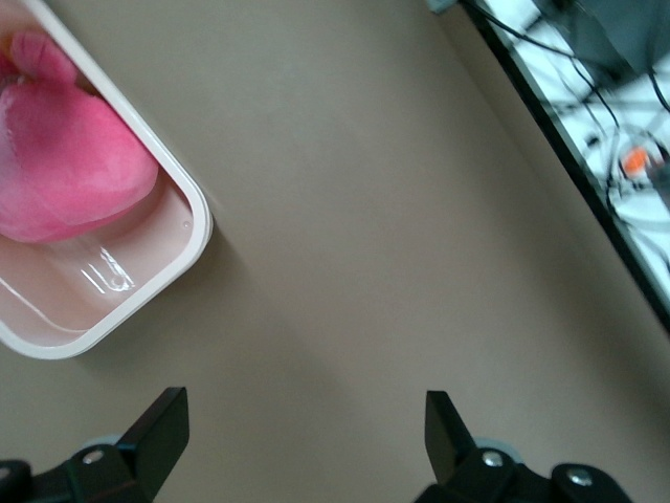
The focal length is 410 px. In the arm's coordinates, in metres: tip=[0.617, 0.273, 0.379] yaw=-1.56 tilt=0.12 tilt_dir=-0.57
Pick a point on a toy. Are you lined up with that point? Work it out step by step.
Toy: at (75, 170)
Where the gripper would land: (307, 294)
Offset right in the image ≈ -0.229 m
Offset up in the image ≈ 0.142 m
Image right, in the arm's axes = (cos(yaw), sin(yaw)) = (cos(-1.56), sin(-1.56)) = (0.011, -1.000)
Image up, in the arm's axes = (-sin(yaw), cos(yaw)) = (1.000, 0.011)
Move = offset right × image right + offset up × image up = -0.229 × (0.011, -1.000) + 0.142 × (1.000, 0.011) = (0.139, 0.231) m
Goal = tip + move = (0.617, 0.273) + (0.139, 0.231) = (0.756, 0.504) m
Distance to move = √(0.139² + 0.231²) = 0.270 m
Lined up (within 0.02 m)? 0.270 ≥ 0.02, so no
